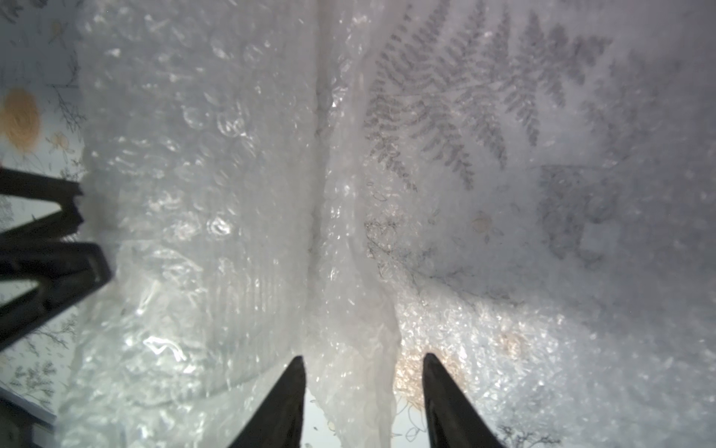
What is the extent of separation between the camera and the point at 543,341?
0.14 m

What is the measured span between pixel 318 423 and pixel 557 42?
0.25m

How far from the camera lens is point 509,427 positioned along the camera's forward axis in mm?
148

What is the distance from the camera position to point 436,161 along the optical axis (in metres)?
0.14

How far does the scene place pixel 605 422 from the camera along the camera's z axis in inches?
5.39

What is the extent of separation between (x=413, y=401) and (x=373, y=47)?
200 mm

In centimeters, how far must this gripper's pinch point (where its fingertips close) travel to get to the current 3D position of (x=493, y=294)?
8.8

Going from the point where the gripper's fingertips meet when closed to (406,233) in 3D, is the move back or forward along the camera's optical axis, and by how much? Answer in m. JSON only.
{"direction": "forward", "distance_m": 0.054}

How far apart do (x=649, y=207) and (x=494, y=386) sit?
115 mm

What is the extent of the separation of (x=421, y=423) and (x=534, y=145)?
16.7cm

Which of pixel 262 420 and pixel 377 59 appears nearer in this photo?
pixel 262 420

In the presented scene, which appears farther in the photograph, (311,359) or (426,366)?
(311,359)

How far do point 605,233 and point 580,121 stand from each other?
0.171 ft

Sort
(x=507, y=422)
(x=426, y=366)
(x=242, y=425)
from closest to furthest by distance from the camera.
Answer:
1. (x=426, y=366)
2. (x=507, y=422)
3. (x=242, y=425)

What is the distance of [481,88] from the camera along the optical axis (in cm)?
13.2

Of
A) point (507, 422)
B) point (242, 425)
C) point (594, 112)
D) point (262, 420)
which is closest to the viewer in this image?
point (262, 420)

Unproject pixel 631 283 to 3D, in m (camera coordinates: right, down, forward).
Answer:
(0.131, 0.026, 0.121)

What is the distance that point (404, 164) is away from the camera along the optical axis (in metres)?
0.14

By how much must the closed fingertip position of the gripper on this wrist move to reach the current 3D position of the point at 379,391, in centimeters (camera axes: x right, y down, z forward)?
(1.1, 4.6, 6.2)

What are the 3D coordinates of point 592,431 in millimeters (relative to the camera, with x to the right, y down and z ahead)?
(129, 107, 139)

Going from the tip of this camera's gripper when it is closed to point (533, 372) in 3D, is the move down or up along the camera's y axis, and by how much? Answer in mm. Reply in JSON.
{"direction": "down", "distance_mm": 26}

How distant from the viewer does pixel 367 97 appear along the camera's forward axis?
0.476 feet

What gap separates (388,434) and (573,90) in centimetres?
21.0

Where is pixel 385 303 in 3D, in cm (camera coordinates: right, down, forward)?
(1.5, 4.4, 15.3)

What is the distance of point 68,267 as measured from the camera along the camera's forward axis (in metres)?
0.08

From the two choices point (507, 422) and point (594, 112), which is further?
point (507, 422)

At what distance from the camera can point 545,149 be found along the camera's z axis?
0.415 ft
